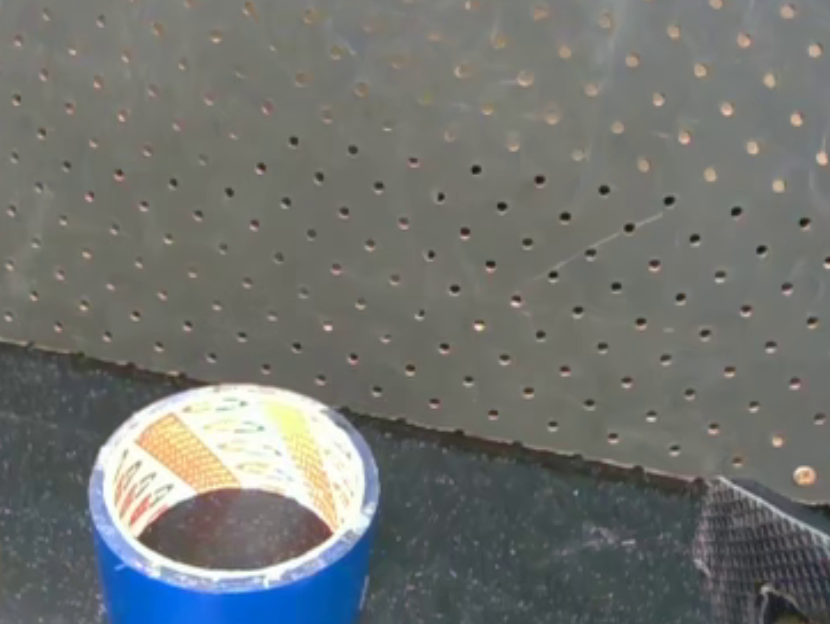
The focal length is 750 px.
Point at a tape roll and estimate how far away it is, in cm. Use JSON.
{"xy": [237, 437], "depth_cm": 28.0}
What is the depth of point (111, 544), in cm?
21.3
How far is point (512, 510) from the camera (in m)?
0.304
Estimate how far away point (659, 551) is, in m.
0.292
